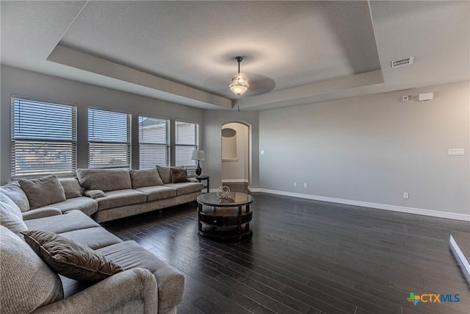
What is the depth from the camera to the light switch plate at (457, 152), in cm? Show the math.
Opposite edges: (448, 151), (464, 151)
Real size parallel to the image plane ≈ 32.0 cm
Apparent size = 464 - 448 = 16 px
Focal length ≈ 210 px
Distance = focal length · real size / apparent size = 210 · 32.0 / 16 = 420.0 cm
